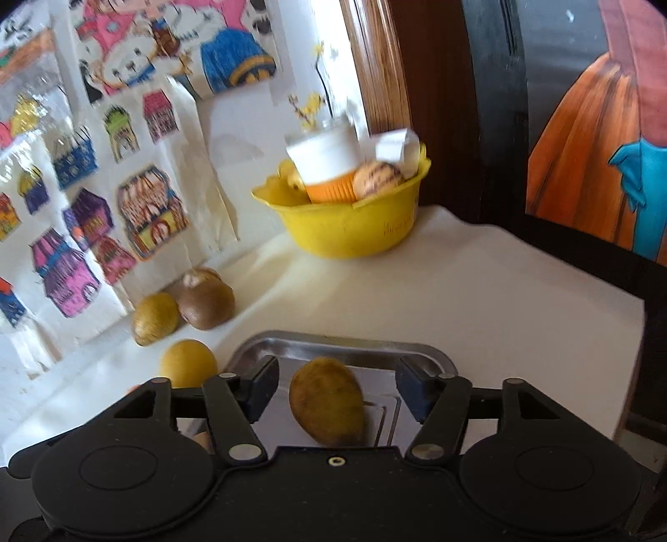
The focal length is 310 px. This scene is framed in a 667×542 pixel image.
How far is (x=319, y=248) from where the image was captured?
362 millimetres

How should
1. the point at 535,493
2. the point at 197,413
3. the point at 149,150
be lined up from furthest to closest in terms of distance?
the point at 149,150 → the point at 197,413 → the point at 535,493

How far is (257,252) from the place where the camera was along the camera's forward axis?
1.439 ft

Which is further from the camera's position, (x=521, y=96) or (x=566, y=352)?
(x=521, y=96)

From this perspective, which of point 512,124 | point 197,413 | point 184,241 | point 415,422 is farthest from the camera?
point 512,124

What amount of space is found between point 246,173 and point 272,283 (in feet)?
0.52

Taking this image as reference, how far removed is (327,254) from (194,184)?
0.629 feet

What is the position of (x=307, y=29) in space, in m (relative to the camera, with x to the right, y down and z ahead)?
(-0.043, -0.380, 0.340)

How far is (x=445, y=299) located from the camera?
0.30 metres

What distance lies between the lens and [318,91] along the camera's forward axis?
36.1 centimetres

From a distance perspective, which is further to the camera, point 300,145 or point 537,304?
point 300,145

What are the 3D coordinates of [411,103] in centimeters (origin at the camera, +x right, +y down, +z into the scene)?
(10.0, -24.6, 35.6)

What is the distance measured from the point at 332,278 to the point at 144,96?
318 mm

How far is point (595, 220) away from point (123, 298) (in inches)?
30.14

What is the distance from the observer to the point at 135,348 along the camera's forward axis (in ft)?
1.10

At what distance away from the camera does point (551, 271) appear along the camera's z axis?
0.956 ft

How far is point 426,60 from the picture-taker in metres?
0.34

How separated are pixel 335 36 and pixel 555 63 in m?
0.35

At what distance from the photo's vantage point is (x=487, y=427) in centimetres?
18.5

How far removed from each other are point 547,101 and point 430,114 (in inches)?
8.73

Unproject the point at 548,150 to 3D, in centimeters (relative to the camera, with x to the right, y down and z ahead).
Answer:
(37.2, -24.0, 41.5)

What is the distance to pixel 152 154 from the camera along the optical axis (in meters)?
0.30

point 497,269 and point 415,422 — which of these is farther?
point 497,269
